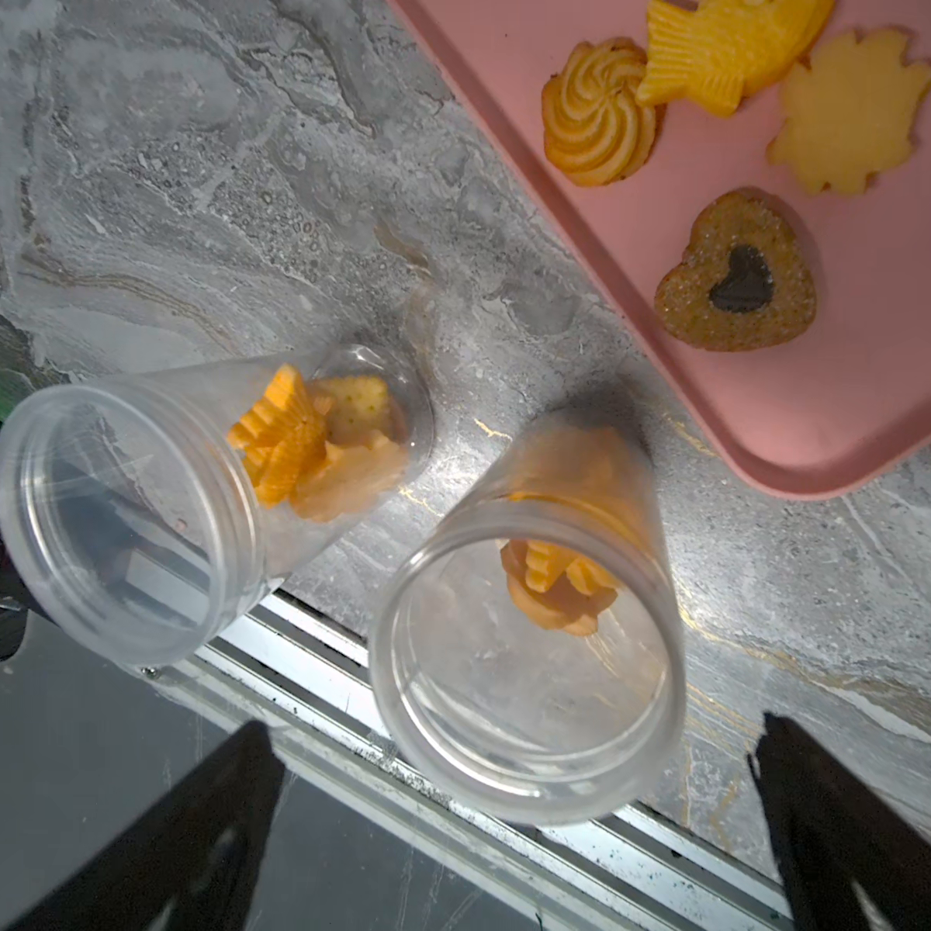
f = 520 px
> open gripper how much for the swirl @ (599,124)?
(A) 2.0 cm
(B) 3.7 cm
(B)
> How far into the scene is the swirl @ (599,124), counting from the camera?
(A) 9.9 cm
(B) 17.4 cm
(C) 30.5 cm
(B)
